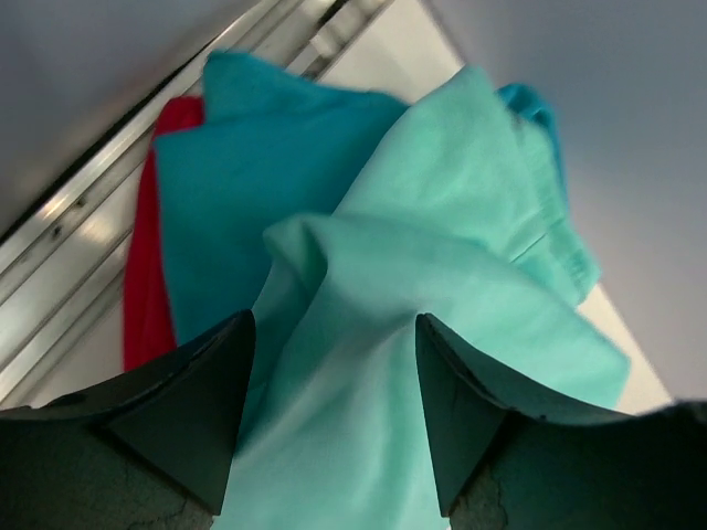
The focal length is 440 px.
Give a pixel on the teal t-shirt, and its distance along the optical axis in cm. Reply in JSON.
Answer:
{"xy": [254, 187], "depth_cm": 18.5}

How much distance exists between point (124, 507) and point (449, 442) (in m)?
0.066

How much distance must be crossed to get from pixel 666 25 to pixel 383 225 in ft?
0.583

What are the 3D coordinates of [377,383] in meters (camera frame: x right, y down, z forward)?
(0.009, 0.040, 0.152)

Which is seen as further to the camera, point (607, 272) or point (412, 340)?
point (607, 272)

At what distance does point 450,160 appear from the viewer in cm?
17.9

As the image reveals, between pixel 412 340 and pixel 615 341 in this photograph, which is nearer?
pixel 412 340

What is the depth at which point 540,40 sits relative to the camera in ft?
0.828

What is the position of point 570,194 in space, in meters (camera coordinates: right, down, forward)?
(0.174, -0.059, 0.342)

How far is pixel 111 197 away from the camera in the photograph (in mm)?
203

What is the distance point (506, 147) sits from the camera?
0.631 ft

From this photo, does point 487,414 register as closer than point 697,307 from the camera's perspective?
Yes

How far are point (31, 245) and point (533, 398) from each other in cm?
20.8

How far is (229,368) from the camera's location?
11.7cm

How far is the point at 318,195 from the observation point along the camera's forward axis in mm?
191

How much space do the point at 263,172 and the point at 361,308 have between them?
0.077 m

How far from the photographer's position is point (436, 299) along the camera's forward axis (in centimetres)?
16.5

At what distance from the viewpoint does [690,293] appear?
0.344 m

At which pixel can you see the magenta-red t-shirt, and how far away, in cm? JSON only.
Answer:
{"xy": [143, 287], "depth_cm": 19.5}
